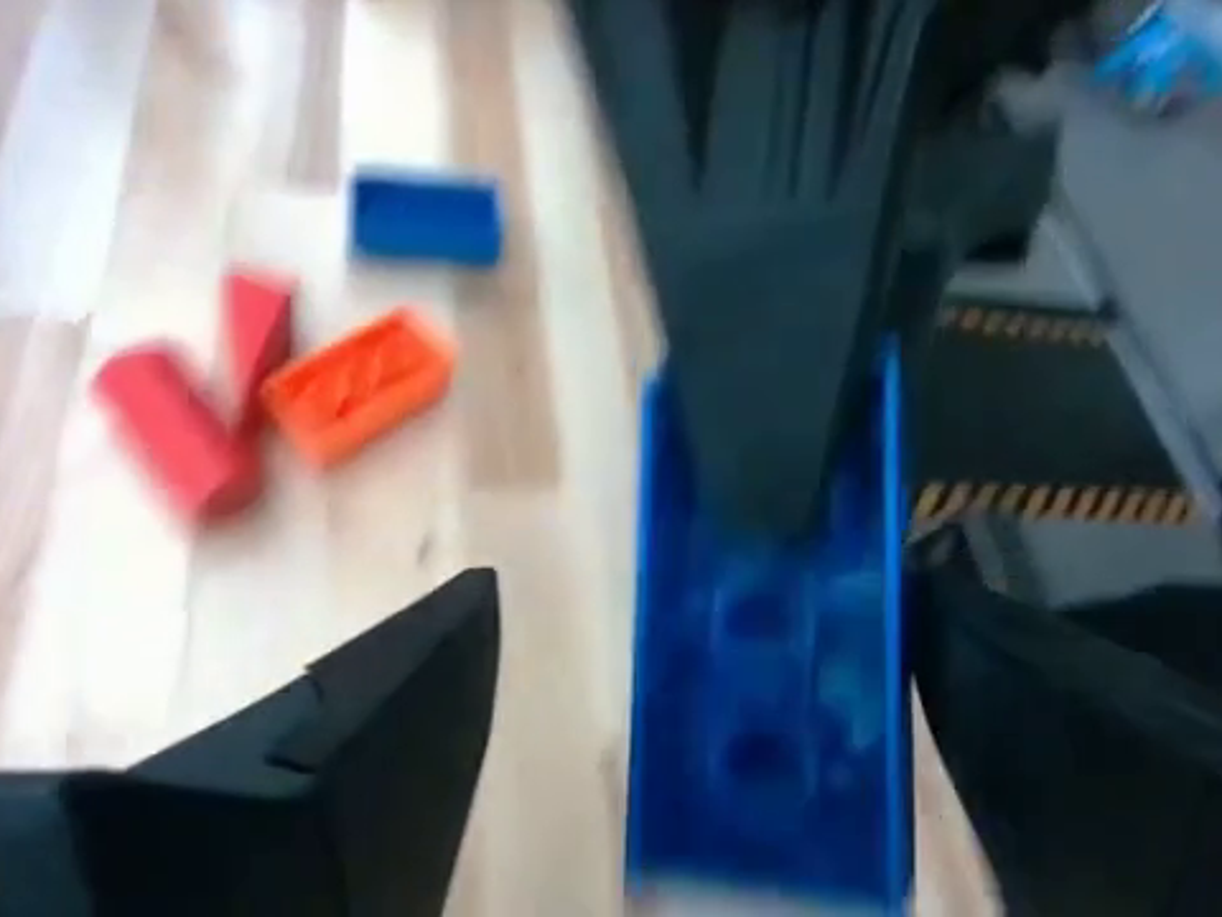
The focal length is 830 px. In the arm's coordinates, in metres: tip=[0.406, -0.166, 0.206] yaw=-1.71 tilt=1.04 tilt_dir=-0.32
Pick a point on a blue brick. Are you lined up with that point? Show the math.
Blue brick: at (770, 689)
Going straight down, the gripper lands at: (699, 609)
Gap right in the image ~ 0.002 m
Gap up in the image ~ -0.017 m
Image right, in the arm's axes = (cos(yaw), sin(yaw)) = (cos(-1.71), sin(-1.71)) = (-0.139, -0.990)
Image up, in the arm's axes = (-sin(yaw), cos(yaw)) = (0.990, -0.139)
Move = gap right * image right + gap up * image up = 0.002 * (-0.139, -0.990) + (-0.017) * (0.990, -0.139) = (-0.017, 0.000) m
Goal = tip + move = (0.406, -0.166) + (-0.017, 0.000) = (0.389, -0.166) m
Distance to move = sqrt((-0.017)**2 + 0.000**2) = 0.017 m
Lined up (within 0.02 m)? 0.017 < 0.02, so yes
